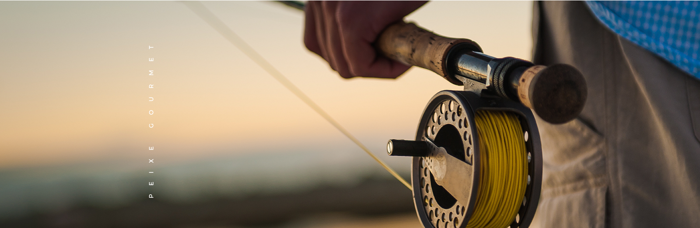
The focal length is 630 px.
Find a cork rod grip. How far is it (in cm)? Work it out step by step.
Position in the image: (419, 47)
Opposite edges: (379, 36), (479, 50)
Span in pixels = √((479 - 379)² + (50 - 36)²) = 101 px
Real span ≈ 6.8 cm
Distance = focal length × real span / span in pixels = 630 × 6.8 / 101 = 42.4 cm
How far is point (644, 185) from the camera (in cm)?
40.5
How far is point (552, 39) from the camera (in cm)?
44.9
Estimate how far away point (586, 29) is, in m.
0.428
